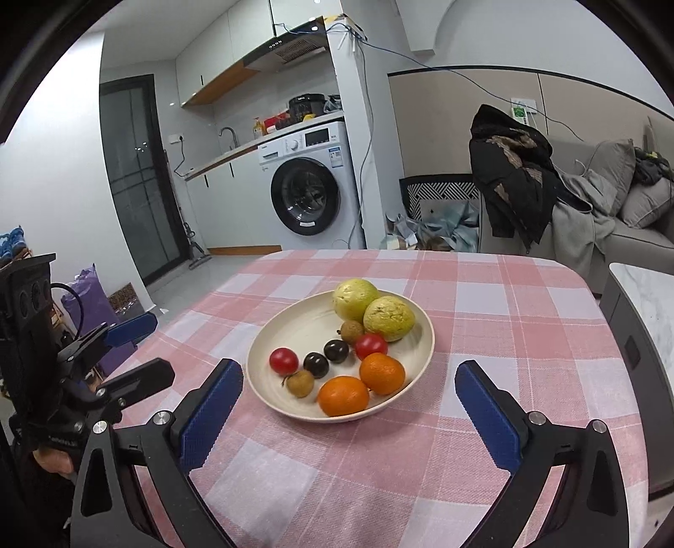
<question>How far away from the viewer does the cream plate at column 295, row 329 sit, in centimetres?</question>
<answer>It's roughly 32.3cm from the lens.</answer>
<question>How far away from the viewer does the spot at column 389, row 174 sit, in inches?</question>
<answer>It's about 56.9in away.</answer>
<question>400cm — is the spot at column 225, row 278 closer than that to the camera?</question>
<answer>Yes.</answer>
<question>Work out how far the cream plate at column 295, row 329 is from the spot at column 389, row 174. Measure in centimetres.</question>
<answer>Somewhere around 139.2cm.</answer>
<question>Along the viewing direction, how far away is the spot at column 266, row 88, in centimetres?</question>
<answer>It's about 175.3cm away.</answer>
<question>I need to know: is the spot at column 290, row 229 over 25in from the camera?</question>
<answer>Yes.</answer>
